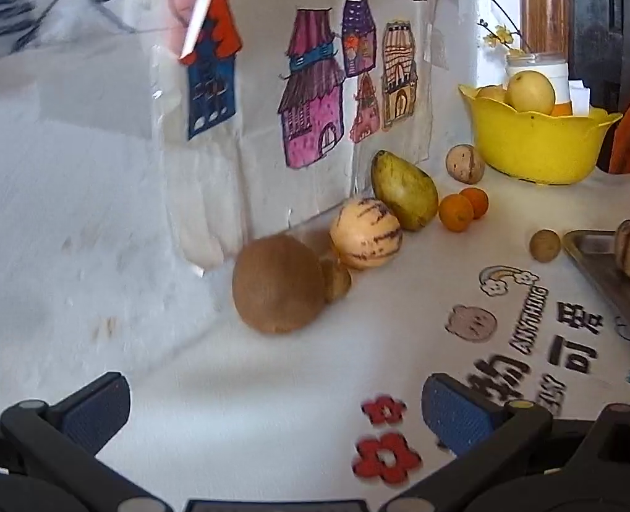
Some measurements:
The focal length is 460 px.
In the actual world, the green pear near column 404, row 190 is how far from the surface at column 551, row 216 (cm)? 18.4 cm
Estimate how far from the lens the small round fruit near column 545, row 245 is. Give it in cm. 34.5 cm
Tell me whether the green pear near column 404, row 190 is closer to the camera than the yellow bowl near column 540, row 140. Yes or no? yes
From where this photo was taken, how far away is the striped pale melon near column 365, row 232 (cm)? 31.9 cm
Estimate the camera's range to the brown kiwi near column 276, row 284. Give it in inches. 10.0 in
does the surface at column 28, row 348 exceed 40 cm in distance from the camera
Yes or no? no
